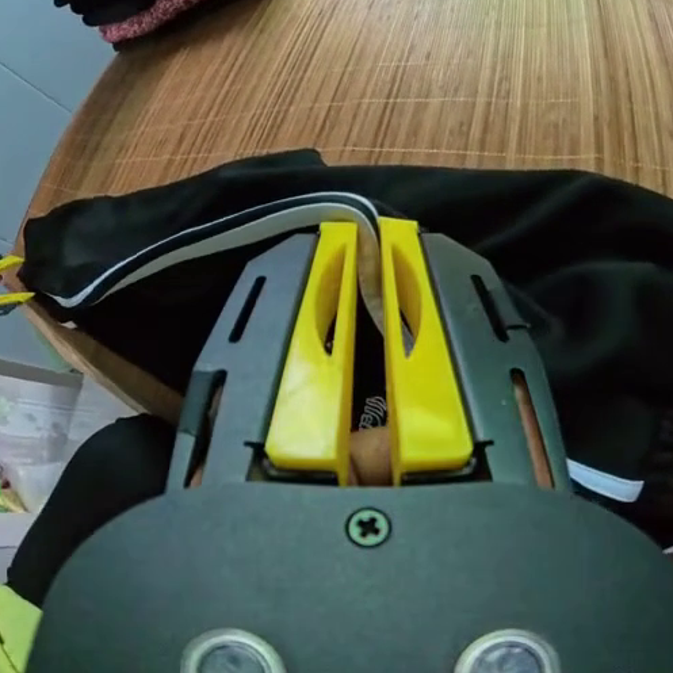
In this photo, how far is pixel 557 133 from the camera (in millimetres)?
328

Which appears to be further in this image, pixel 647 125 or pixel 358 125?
pixel 358 125

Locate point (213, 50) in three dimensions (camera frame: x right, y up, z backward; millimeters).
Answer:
(-308, 632, -682)

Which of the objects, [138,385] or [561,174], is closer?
[561,174]

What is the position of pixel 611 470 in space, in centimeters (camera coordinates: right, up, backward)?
(19.4, -11.0, -22.8)

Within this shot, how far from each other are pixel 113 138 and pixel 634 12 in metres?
1.145

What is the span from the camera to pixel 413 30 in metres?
0.437

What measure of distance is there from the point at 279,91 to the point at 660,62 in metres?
0.581

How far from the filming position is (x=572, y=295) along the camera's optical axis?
27.2 centimetres

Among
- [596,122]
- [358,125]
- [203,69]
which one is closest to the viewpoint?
[596,122]

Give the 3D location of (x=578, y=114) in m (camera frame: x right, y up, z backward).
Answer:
(0.273, 0.238, -0.316)

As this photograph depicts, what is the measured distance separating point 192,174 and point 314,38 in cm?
33.0

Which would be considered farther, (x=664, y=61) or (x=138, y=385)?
(x=138, y=385)

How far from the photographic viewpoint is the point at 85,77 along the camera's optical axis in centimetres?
145.2

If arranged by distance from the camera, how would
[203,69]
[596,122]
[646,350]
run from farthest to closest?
[203,69]
[596,122]
[646,350]

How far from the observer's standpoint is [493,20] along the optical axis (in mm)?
376

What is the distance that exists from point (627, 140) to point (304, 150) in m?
0.390

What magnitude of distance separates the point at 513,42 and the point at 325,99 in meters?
0.290

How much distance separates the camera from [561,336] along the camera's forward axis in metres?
0.271

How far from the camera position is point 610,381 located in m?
0.239

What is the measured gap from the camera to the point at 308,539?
55 mm

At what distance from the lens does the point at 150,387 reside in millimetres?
543

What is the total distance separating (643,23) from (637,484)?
548mm
